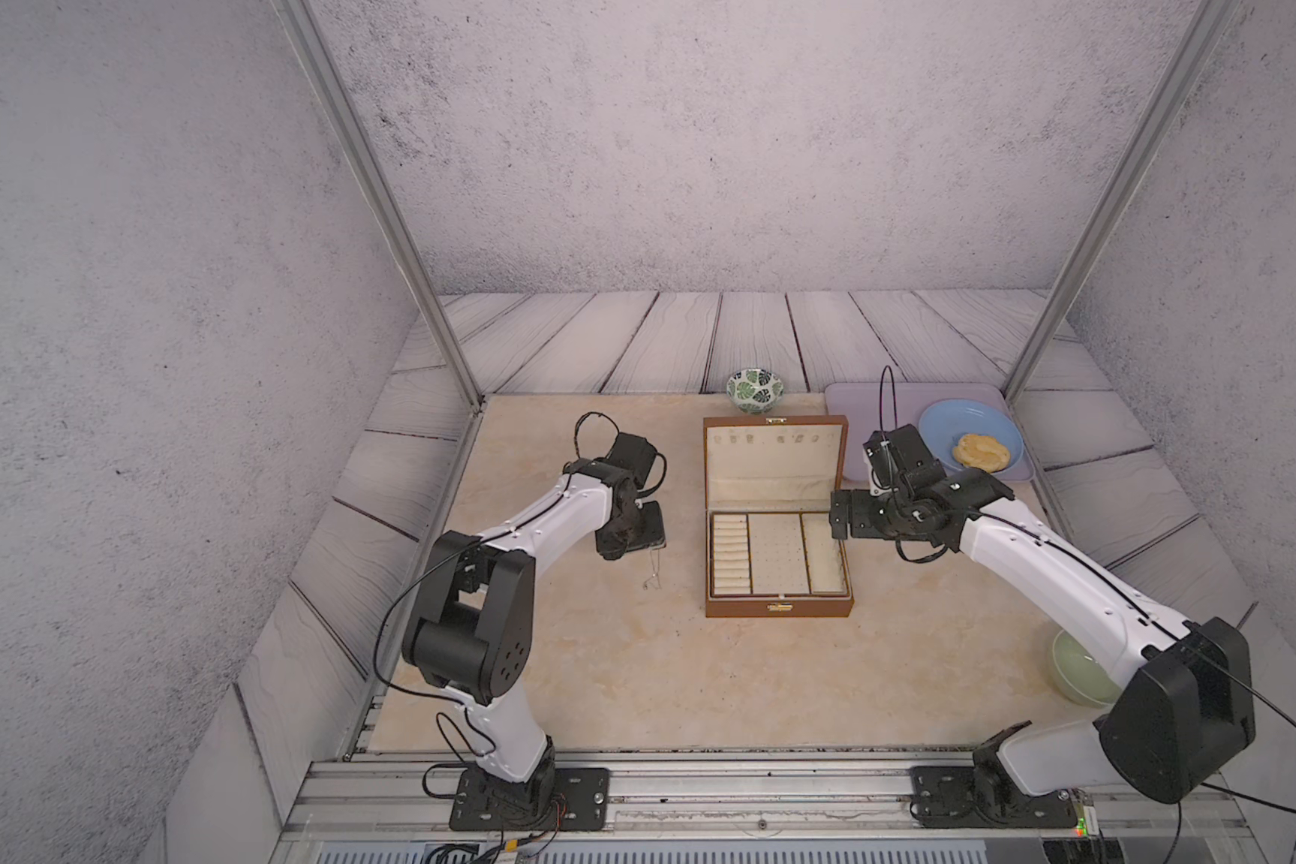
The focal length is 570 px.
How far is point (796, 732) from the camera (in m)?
0.812
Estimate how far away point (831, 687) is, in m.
0.843
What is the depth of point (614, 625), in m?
0.908
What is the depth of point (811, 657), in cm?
87.4
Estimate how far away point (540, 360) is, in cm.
120.1
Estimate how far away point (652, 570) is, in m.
0.967
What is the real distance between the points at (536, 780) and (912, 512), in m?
0.524
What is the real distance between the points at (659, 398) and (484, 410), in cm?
38.4
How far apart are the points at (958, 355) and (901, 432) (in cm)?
65.4
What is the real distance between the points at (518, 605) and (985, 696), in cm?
70.8
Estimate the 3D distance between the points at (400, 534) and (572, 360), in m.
0.463
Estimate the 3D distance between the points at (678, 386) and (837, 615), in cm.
59.9
